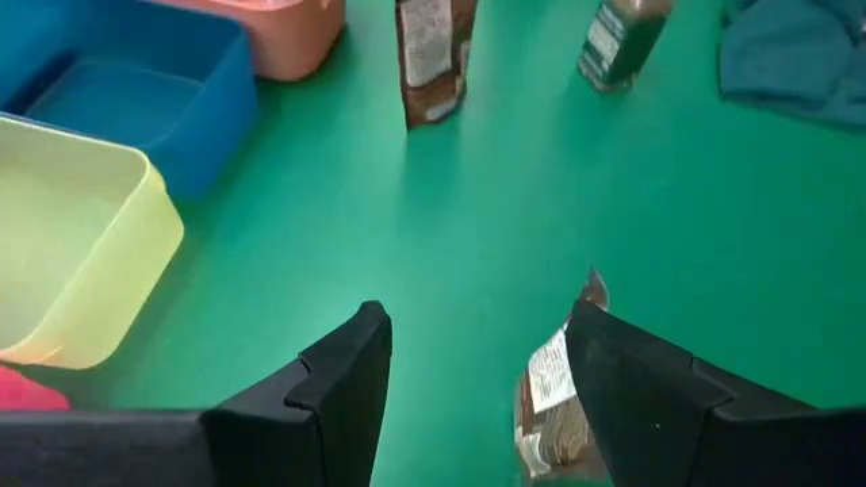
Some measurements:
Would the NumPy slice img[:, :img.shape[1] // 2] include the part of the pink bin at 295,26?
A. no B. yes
B
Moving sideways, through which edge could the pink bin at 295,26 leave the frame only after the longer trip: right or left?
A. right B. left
A
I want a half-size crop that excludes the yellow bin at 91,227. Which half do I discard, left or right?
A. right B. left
B
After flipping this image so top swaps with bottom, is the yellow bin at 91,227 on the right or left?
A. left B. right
A
